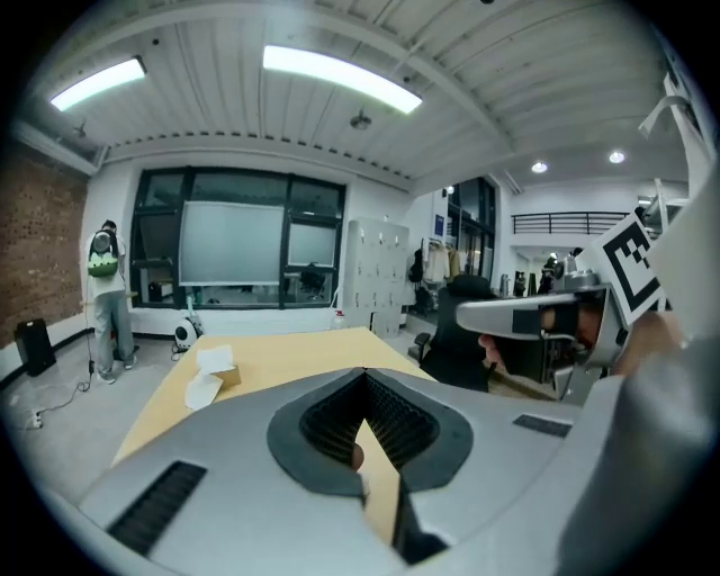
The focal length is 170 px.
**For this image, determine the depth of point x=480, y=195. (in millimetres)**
About 4745 millimetres.

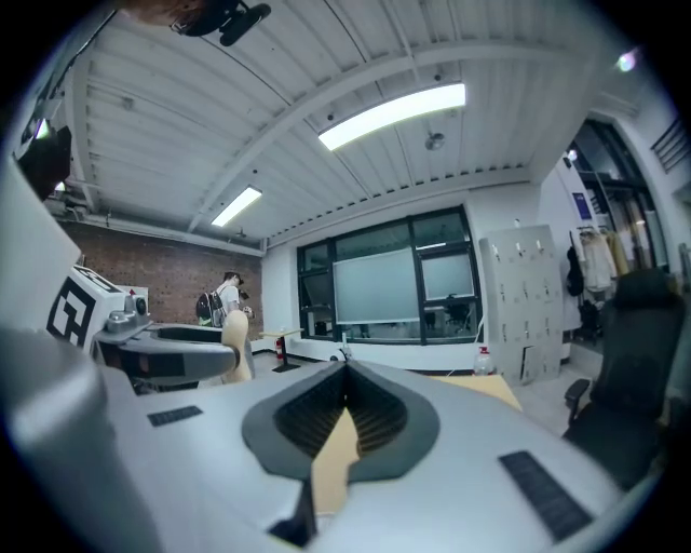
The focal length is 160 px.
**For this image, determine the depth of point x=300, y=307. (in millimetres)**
About 3628 millimetres.

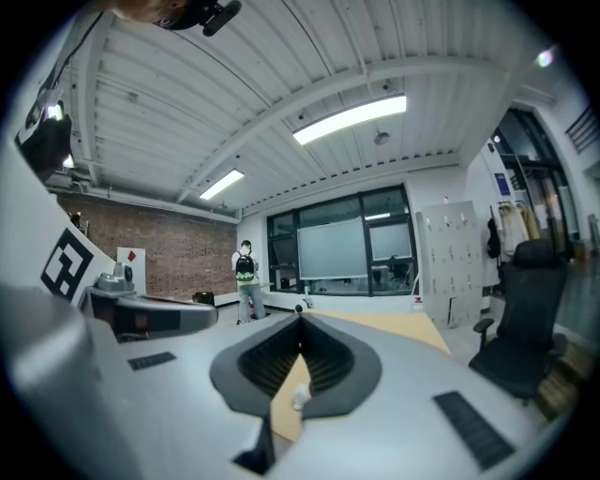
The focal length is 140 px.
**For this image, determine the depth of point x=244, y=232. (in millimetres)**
About 4085 millimetres.

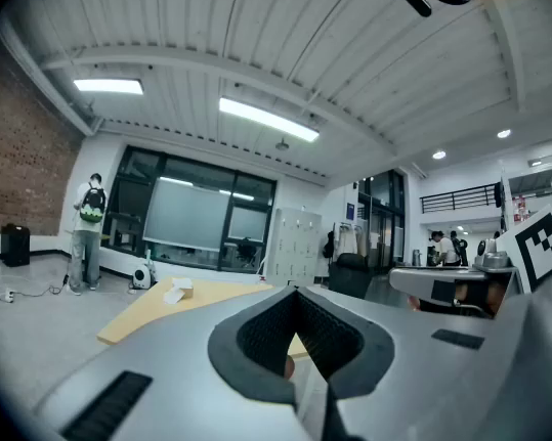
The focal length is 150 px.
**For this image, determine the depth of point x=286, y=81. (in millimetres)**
About 1271 millimetres.

